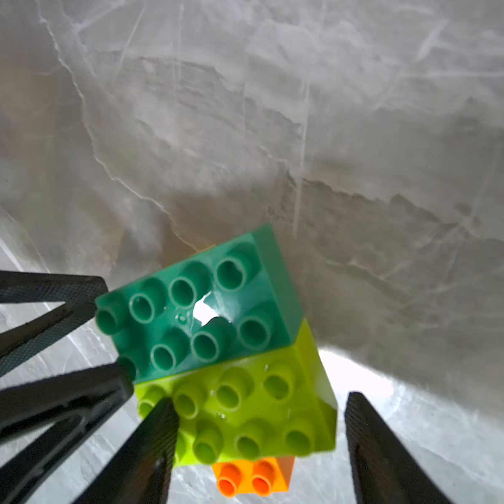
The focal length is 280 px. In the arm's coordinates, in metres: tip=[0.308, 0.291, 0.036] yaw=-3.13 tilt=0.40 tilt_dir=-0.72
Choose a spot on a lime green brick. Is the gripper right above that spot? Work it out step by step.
Lime green brick: pixel (247, 406)
Spot straight below the gripper: (256, 412)
Offset right in the image ≈ 0.000 m
Offset up in the image ≈ 0.008 m
Image right, in the arm's axes = (cos(yaw), sin(yaw)) = (cos(-3.13), sin(-3.13)) = (-1.000, -0.012)
Image up, in the arm's axes = (-sin(yaw), cos(yaw)) = (0.012, -1.000)
Move = offset right × image right + offset up × image up = 0.000 × (-1.000, -0.012) + 0.008 × (0.012, -1.000) = (0.000, -0.008) m
Goal = tip + move = (0.308, 0.291) + (0.000, -0.008) = (0.308, 0.283) m
Length of the move = √(0.000² + (-0.008)²) = 0.008 m
Lined up (within 0.02 m)? 0.008 < 0.02, so yes
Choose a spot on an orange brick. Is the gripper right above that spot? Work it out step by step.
Orange brick: pixel (255, 475)
Spot straight below the gripper: (256, 412)
Offset right in the image ≈ 0.000 m
Offset up in the image ≈ -0.025 m
Image right, in the arm's axes = (cos(yaw), sin(yaw)) = (cos(-3.13), sin(-3.13)) = (-1.000, -0.012)
Image up, in the arm's axes = (-sin(yaw), cos(yaw)) = (0.012, -1.000)
Move = offset right × image right + offset up × image up = 0.000 × (-1.000, -0.012) + (-0.025) × (0.012, -1.000) = (0.000, 0.025) m
Goal = tip + move = (0.308, 0.291) + (0.000, 0.025) = (0.308, 0.316) m
Length of the move = √(0.000² + 0.025²) = 0.025 m
Lined up (within 0.02 m)? 0.025 ≥ 0.02, so no
